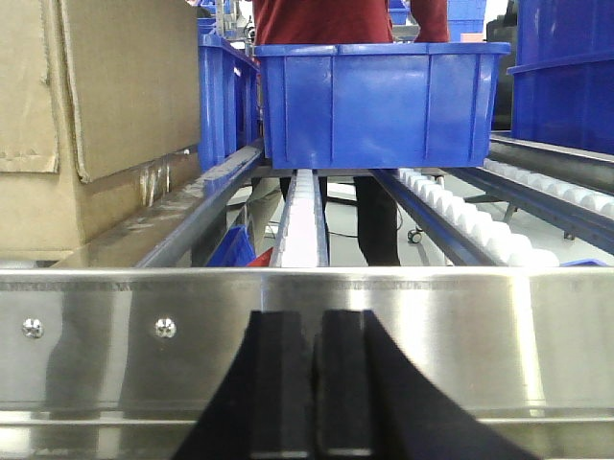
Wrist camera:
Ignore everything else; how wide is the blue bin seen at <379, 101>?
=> 7.1 in
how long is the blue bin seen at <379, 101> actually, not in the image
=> 13.5 in
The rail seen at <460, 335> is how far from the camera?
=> 8.4 in
